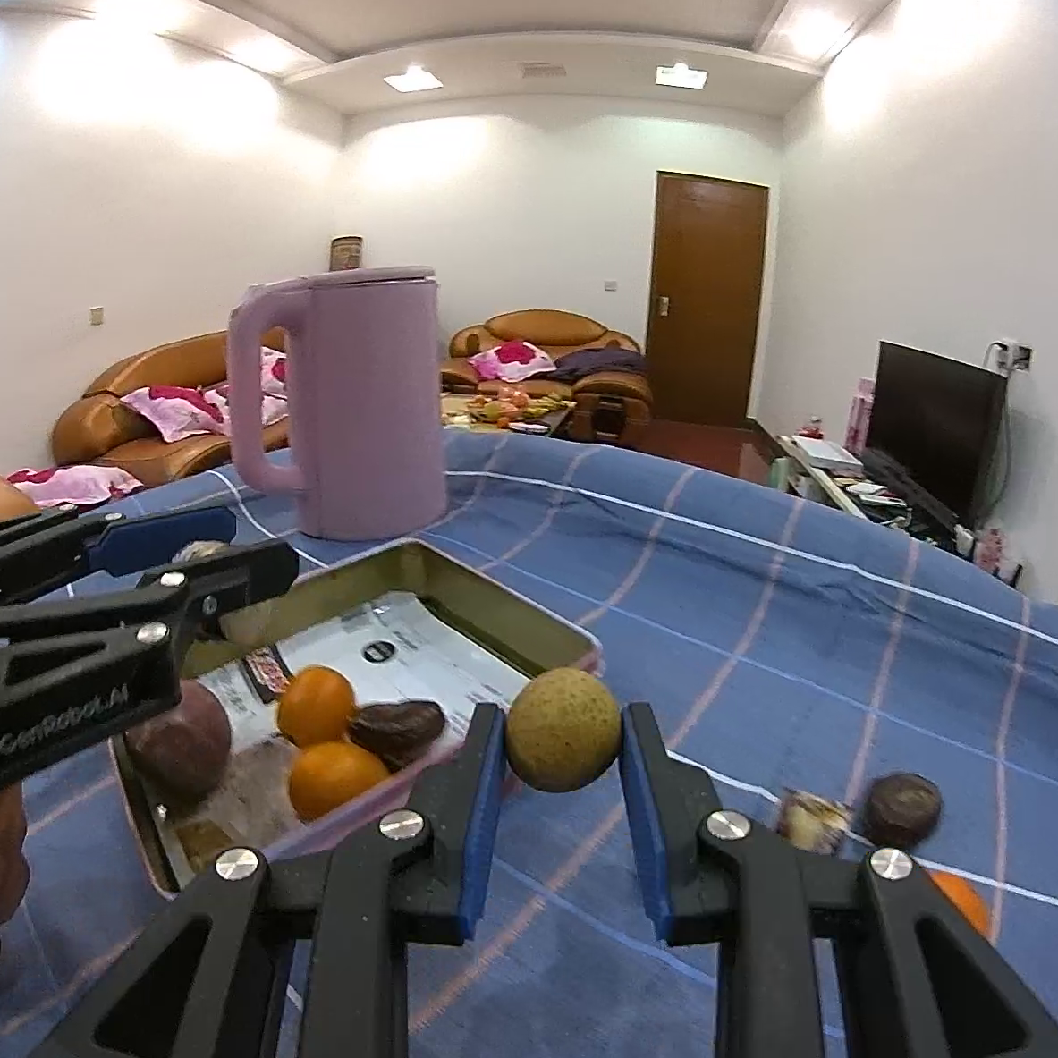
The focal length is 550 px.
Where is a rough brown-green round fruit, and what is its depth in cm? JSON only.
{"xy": [562, 723], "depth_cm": 10.9}
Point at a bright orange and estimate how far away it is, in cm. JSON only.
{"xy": [329, 775], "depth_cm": 18.3}
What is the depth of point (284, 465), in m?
0.387
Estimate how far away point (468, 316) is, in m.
3.982
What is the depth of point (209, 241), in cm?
235.4
